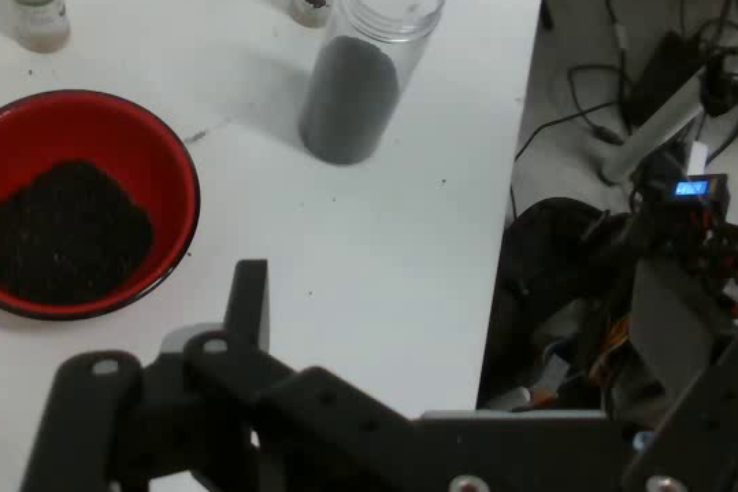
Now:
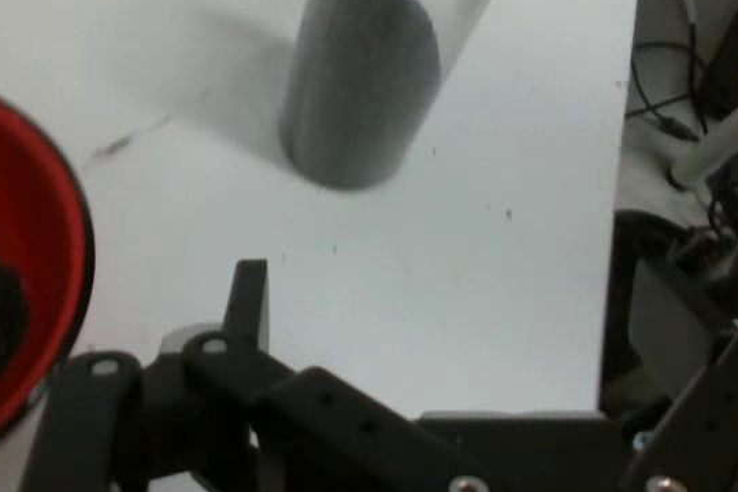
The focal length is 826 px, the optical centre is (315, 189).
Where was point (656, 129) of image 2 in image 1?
[590, 135]
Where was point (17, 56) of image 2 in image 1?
[134, 81]
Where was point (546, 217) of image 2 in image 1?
[466, 183]
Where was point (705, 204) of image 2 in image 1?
[627, 195]
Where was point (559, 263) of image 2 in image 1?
[473, 212]
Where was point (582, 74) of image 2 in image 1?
[493, 93]
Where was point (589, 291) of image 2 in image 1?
[491, 228]
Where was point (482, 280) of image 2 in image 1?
[425, 221]
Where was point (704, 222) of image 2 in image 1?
[626, 210]
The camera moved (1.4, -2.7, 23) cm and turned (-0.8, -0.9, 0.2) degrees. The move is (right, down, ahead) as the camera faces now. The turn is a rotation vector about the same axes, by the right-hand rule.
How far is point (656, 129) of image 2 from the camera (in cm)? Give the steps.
Match in image 1: (590, 135)
Lens distortion: small
Corrected for the turn = (590, 135) rotated by (0.8, 0.9, -0.2) degrees = (605, 122)
Parallax in x = 605 - 656 = -51 px
Pixels from centre = 605 - 315 = 290 px
Depth = (focal length * move right - pixels from centre * move ahead) / parallax = (826 * 1.4 - 290 * 23) / (-51) = (1156.4 - 6670) / (-51) = -5513.6 / (-51) = 108.1 cm
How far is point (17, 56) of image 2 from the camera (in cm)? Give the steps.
Match in image 1: (134, 81)
Lens distortion: small
Corrected for the turn = (134, 81) rotated by (0.8, 0.9, -0.2) degrees = (147, 70)
Parallax in x = 147 - 17 = 130 px
Pixels from centre = 147 - 315 = -168 px
Depth = (focal length * move right - pixels from centre * move ahead) / parallax = (826 * 1.4 - (-168) * 23) / 130 = (1156.4 - (-3864)) / 130 = 5020.4 / 130 = 38.6 cm
